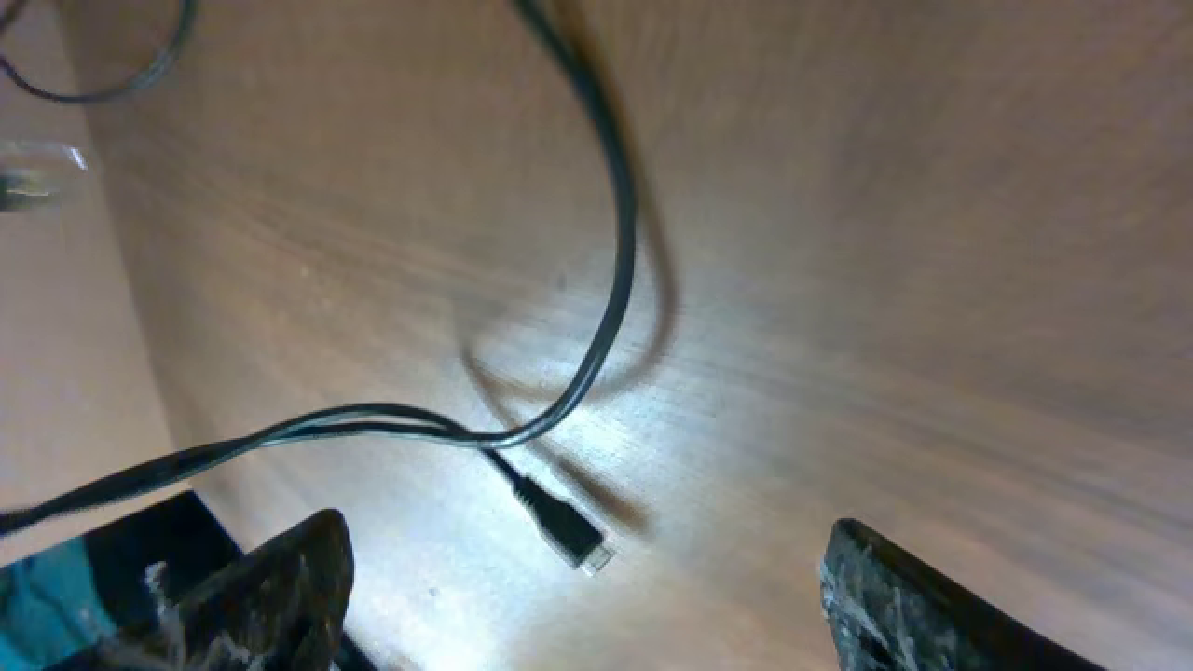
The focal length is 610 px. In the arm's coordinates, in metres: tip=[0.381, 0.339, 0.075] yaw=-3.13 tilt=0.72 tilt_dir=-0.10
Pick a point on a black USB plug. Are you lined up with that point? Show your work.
Black USB plug: at (565, 528)
Going straight down, the gripper lands at: (803, 387)
Error right in the picture ≈ -0.081 m
Error up in the picture ≈ -0.082 m
Picture right, in the arm's axes = (cos(yaw), sin(yaw)) = (cos(-3.13), sin(-3.13)) = (-1.000, -0.012)
Picture up, in the arm's axes = (-sin(yaw), cos(yaw)) = (0.012, -1.000)
Move = error right * picture right + error up * picture up = -0.081 * (-1.000, -0.012) + (-0.082) * (0.012, -1.000) = (0.080, 0.083) m
New position = tip + move = (0.381, 0.339) + (0.080, 0.083) = (0.461, 0.422) m
Distance to move = sqrt(0.080^2 + 0.083^2) = 0.115 m
Lined up (within 0.02 m)? 0.115 >= 0.02, so no
